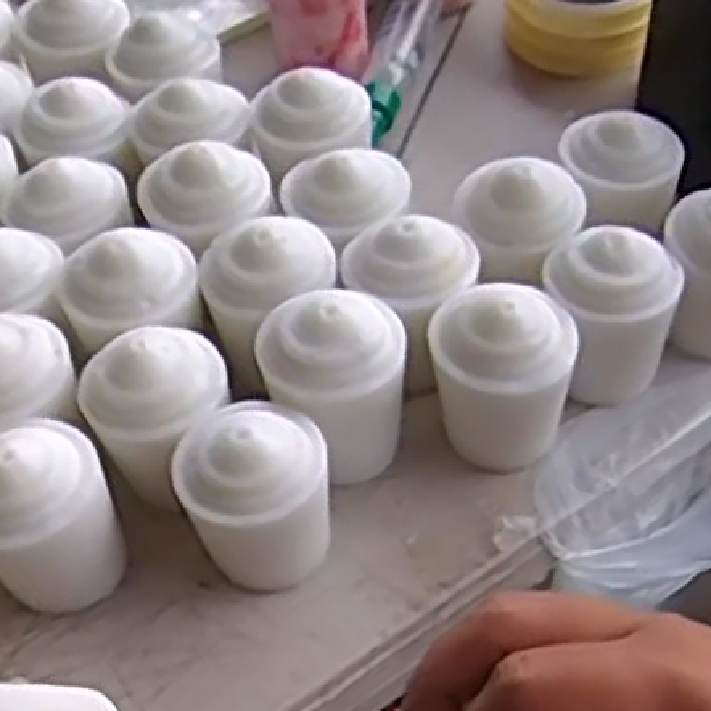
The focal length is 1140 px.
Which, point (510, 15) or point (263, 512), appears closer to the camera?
point (263, 512)

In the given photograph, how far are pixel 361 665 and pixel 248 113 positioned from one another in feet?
0.901

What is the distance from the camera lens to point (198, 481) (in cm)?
41.9

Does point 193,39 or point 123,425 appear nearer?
point 123,425

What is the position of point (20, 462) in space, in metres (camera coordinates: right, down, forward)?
(-0.120, 0.040, 0.418)

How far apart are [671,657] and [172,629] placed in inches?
9.78

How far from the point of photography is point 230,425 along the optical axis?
0.422 m

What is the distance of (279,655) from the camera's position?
0.435 meters

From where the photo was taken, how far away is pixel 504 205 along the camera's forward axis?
0.500m

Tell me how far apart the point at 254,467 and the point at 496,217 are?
16.4cm

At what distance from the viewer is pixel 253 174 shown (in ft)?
1.763

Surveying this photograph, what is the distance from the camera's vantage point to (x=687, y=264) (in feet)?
1.580

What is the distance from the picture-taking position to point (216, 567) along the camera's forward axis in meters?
0.456

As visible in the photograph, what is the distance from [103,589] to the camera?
45.2 centimetres

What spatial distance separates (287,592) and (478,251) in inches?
6.52

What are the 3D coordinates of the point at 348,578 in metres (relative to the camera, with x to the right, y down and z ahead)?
(-0.003, 0.091, 0.457)

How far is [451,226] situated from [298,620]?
0.589ft

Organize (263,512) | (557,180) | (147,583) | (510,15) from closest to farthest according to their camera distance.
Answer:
(263,512), (147,583), (557,180), (510,15)

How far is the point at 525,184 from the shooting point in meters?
0.498

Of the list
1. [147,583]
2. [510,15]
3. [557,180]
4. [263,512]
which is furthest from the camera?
[510,15]

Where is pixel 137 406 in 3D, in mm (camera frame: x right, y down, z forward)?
(-82, 21, 443)

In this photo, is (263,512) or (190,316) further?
(190,316)

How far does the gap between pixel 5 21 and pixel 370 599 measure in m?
0.376
